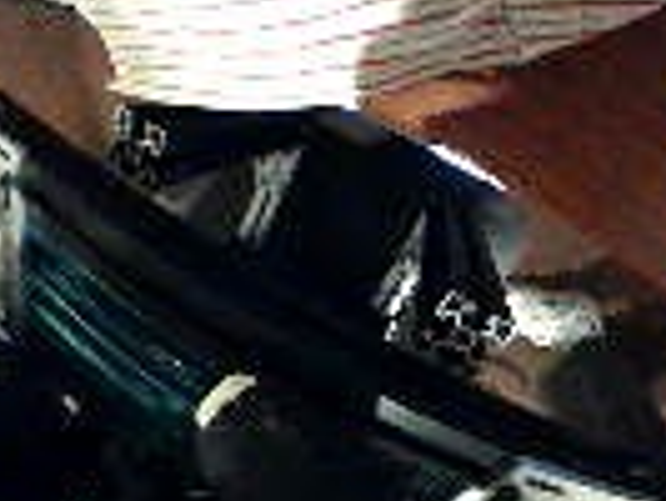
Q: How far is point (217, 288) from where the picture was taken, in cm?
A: approximately 19.9 cm
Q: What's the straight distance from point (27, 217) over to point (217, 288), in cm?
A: approximately 15.5 cm
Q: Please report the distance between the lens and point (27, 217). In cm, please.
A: approximately 21.6 cm
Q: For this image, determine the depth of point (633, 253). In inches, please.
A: approximately 3.2 in
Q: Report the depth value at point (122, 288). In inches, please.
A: approximately 8.4 in
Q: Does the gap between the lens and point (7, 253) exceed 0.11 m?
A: yep
